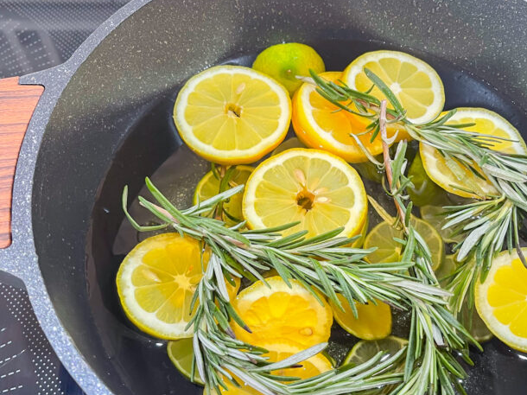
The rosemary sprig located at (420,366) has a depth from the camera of 360 millimetres.
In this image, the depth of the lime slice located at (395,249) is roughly 410 millimetres.
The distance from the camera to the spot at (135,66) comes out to 436 millimetres.
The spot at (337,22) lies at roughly 469 millimetres from the camera.
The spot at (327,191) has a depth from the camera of 401 millimetres.
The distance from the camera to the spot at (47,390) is 400 millimetres.
